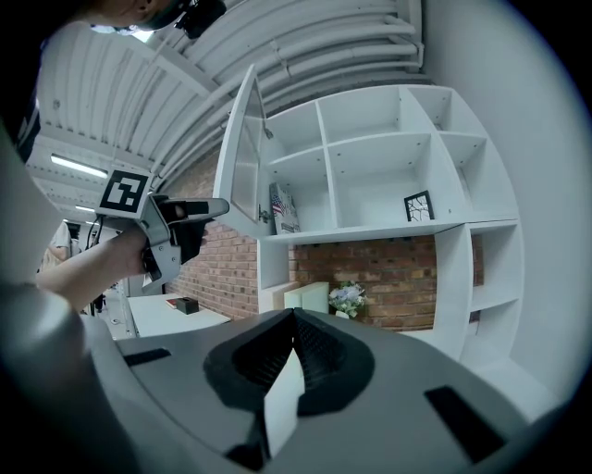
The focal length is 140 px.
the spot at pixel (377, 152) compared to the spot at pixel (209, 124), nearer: The spot at pixel (377, 152).
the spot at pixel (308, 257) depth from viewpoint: 73.8 cm.
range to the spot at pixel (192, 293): 116.5 cm.
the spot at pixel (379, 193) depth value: 57.0 cm.
